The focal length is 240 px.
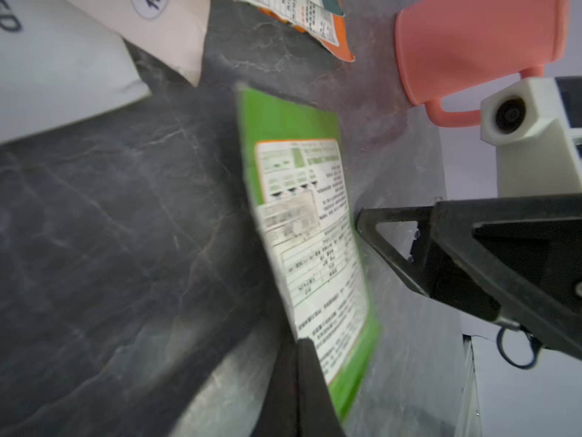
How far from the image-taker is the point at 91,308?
68 mm

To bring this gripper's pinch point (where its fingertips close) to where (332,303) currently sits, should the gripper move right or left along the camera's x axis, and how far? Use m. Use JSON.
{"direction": "right", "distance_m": 0.022}

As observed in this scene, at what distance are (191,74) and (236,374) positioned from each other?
0.111 m

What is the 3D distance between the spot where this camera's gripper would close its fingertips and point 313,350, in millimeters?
14

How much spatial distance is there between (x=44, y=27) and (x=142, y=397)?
0.100 meters

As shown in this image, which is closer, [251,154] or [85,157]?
[85,157]

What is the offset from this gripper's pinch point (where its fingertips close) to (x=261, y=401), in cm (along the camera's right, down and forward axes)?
(-1.3, 2.8, 1.5)

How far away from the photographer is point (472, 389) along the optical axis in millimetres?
510

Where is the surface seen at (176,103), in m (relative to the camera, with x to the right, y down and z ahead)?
(-0.040, -0.038, 0.086)

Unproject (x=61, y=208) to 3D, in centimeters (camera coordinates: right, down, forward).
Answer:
(-6.0, -0.2, 6.4)

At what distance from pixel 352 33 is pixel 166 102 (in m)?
0.160

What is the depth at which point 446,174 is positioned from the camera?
39.5 centimetres

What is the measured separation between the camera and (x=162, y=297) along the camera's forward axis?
82mm

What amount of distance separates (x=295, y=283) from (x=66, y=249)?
77 millimetres

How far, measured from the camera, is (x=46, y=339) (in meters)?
0.062

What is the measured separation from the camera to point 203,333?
9.2 centimetres

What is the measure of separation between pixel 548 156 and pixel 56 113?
195 millimetres

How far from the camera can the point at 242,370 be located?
0.342 feet

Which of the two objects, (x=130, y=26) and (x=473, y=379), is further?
(x=473, y=379)

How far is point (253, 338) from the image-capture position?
10.9 centimetres

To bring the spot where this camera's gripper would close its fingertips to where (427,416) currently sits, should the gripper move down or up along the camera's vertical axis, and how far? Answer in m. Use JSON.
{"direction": "down", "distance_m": 0.166}

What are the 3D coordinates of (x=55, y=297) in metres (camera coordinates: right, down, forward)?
(-0.061, 0.019, 0.063)

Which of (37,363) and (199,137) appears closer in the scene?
(37,363)

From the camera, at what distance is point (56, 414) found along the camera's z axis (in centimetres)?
6.3

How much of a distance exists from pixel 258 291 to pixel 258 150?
0.058 metres

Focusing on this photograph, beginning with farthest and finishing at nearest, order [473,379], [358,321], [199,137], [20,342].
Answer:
[473,379] → [358,321] → [199,137] → [20,342]

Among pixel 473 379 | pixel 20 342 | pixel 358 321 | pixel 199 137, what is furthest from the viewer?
pixel 473 379
